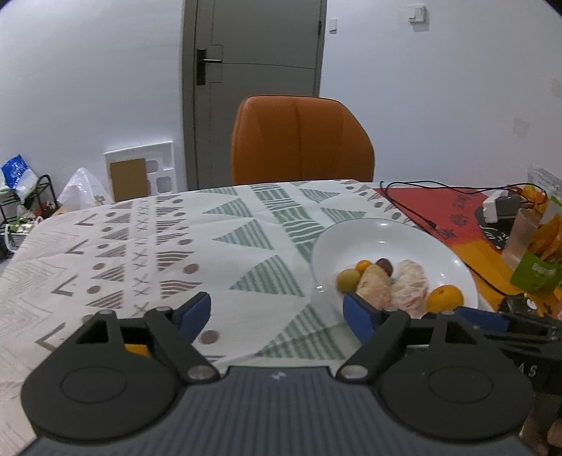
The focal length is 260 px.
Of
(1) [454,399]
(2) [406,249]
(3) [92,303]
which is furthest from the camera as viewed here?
(2) [406,249]

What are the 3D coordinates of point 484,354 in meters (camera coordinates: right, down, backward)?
(0.062, 0.036, -0.054)

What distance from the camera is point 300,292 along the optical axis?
0.916 feet

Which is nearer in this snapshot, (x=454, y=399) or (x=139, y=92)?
(x=454, y=399)

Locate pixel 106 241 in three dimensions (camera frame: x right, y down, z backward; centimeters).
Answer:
(-25.5, 1.0, -32.7)

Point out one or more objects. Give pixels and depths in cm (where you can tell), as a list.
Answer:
- green snack bag (541, 267)
- orange chair (300, 140): 77.4 cm
- cup (520, 239)
- white plate (369, 235): 33.8 cm
- white charger (499, 207): 44.2 cm

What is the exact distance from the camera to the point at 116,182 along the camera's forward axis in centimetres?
140.1

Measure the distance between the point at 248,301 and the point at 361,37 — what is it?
4.732 ft

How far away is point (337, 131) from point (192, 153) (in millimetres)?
1080

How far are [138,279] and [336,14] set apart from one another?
1741mm

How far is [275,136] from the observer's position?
708 millimetres

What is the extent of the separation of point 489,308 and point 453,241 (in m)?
0.19

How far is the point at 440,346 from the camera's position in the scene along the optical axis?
63mm

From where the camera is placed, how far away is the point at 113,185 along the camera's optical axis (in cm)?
139.7

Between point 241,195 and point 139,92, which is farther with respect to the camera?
point 139,92

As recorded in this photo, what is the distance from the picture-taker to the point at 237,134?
2.075 feet

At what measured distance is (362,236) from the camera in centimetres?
33.5

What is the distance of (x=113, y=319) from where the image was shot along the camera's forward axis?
81 mm
